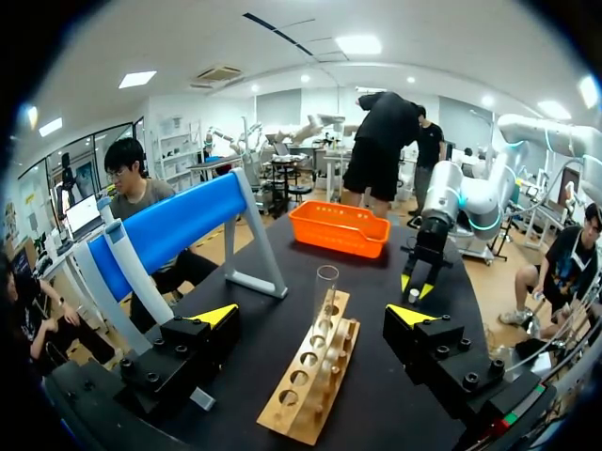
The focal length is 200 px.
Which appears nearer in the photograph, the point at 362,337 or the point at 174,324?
the point at 174,324

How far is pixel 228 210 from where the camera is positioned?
296mm

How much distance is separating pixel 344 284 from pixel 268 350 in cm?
23.5

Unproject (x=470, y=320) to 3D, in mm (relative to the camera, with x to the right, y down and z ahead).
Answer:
(365, 197, 313)

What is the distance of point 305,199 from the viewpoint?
331.9 cm

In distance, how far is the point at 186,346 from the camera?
5.8cm

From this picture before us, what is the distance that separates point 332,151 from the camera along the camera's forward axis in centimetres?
285.1

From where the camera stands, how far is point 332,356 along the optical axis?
264 millimetres

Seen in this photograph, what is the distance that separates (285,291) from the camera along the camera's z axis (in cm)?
42.4

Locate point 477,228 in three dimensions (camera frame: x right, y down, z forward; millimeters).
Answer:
(418, -15, 371)

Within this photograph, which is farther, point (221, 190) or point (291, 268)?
point (291, 268)

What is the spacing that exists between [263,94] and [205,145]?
4.076 metres

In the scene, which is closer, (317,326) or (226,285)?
(317,326)

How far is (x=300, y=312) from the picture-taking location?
386 mm

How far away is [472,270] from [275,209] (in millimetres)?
2564

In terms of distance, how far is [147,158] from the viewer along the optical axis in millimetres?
3075

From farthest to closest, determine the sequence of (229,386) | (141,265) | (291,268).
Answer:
(291,268), (229,386), (141,265)

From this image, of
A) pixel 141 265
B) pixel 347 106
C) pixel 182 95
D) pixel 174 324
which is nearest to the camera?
pixel 174 324

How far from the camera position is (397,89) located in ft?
11.921

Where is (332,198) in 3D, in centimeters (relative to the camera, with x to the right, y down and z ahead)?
(36.7, -59.3, 324.1)

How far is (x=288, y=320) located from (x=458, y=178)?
0.540 m

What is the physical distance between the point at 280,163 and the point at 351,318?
2.157 meters

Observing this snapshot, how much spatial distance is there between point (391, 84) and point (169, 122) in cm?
511.3
